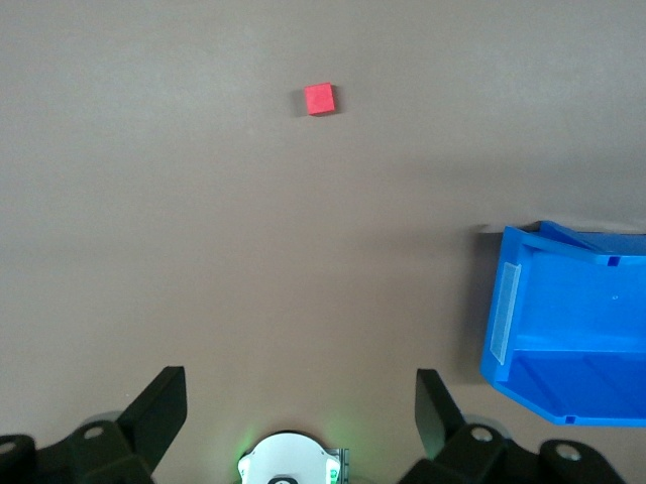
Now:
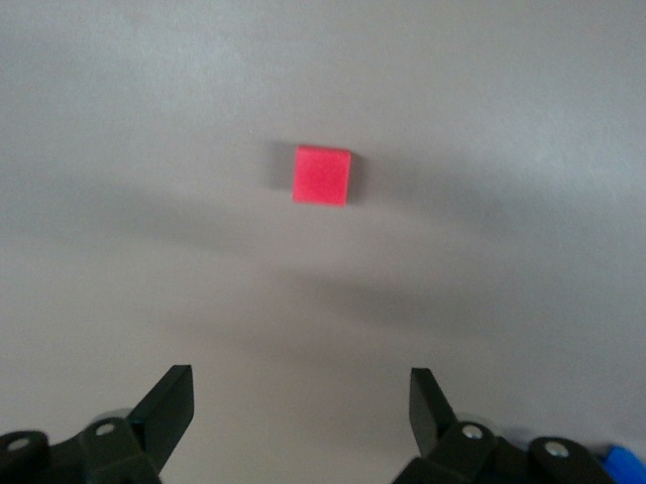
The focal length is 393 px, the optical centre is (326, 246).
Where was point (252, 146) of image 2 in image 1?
[289, 101]
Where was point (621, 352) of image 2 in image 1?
[521, 157]
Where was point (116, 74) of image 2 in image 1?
[215, 84]
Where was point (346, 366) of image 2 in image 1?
[370, 210]
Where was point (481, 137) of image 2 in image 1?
[403, 60]
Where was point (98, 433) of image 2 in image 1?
on the gripper
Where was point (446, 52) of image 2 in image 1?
[371, 24]
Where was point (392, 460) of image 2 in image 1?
[413, 264]
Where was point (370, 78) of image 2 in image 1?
[338, 48]
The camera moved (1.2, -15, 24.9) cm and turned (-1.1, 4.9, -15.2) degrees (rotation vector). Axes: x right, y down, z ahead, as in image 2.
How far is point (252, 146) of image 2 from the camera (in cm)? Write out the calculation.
Match in image 1: (289, 101)
Lens distortion: small
Corrected for the turn = (289, 101) rotated by (1.1, -4.9, 15.2) degrees = (296, 82)
Parallax in y = 82 − 146 = -64 px
Pixels from centre = 82 − 246 = -164 px
Depth = (focal length × move down − pixels from centre × move ahead) / parallax = (393 × (-15) − (-164) × 24.9) / (-64) = (-5895 − (-4083.6)) / (-64) = -1811.4 / (-64) = 28.3 cm
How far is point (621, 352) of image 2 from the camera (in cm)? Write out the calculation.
Match in image 1: (521, 157)
Lens distortion: small
Corrected for the turn = (521, 157) rotated by (1.1, -4.9, 15.2) degrees = (498, 201)
Parallax in y = 201 − 352 = -151 px
Pixels from centre = 201 − 246 = -45 px
Depth = (focal length × move down − pixels from centre × move ahead) / parallax = (393 × (-15) − (-45) × 24.9) / (-151) = (-5895 − (-1120.5)) / (-151) = -4774.5 / (-151) = 31.6 cm
